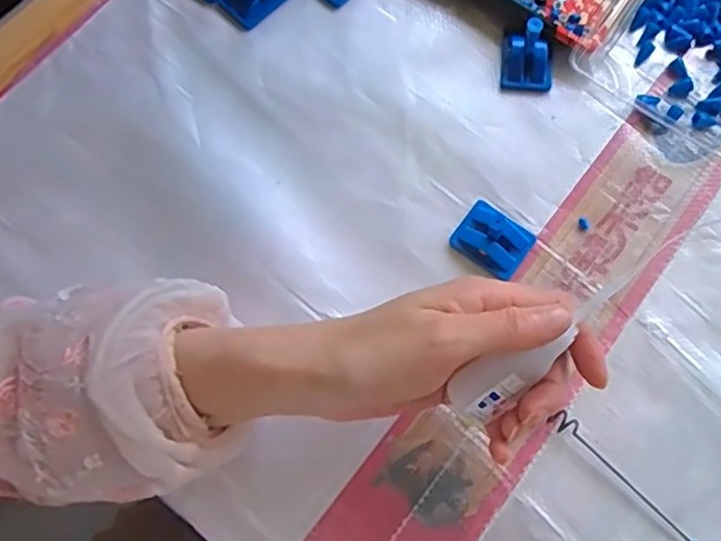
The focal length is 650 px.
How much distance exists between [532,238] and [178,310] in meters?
0.200

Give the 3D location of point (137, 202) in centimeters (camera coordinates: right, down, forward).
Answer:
(-13.1, -4.3, 42.7)

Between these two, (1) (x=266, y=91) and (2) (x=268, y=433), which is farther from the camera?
(1) (x=266, y=91)

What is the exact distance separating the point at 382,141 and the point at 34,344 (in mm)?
213

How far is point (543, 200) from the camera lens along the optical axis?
39.4 centimetres

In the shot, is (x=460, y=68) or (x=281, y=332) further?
(x=460, y=68)

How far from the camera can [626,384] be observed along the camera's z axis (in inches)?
14.39

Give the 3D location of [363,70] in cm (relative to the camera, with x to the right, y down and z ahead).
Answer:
(0.4, -13.4, 43.3)

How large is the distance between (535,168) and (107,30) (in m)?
0.303

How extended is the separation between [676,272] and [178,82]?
33.9 cm

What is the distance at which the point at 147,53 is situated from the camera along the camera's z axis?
45.0 cm

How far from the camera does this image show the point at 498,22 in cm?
42.6

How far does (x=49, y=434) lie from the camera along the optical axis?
1.052 ft

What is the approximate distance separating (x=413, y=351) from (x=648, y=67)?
0.905 ft

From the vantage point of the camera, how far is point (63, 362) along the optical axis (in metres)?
0.319

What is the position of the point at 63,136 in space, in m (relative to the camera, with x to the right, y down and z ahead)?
(-0.181, -0.086, 0.443)

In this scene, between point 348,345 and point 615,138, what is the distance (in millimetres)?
232

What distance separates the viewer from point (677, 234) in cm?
37.8

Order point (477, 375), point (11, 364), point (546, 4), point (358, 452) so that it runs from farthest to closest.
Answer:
point (546, 4)
point (358, 452)
point (11, 364)
point (477, 375)

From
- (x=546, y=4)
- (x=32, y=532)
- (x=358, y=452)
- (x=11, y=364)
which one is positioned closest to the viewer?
(x=11, y=364)

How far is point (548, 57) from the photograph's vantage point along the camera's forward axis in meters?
0.408

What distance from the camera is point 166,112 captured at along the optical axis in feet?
1.425

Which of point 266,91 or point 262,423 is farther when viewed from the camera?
point 266,91
